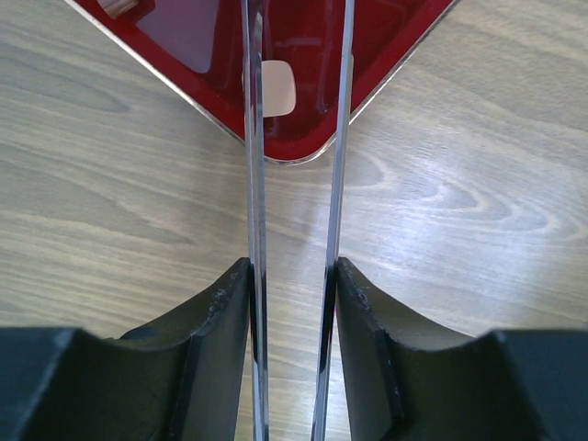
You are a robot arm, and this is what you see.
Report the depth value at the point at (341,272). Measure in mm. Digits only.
129
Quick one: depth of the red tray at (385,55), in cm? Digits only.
18.5
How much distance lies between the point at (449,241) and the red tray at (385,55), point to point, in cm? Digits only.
12.5
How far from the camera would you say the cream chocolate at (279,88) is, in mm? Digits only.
190
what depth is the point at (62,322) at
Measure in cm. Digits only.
26.7
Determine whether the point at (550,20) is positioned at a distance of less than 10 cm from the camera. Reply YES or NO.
NO
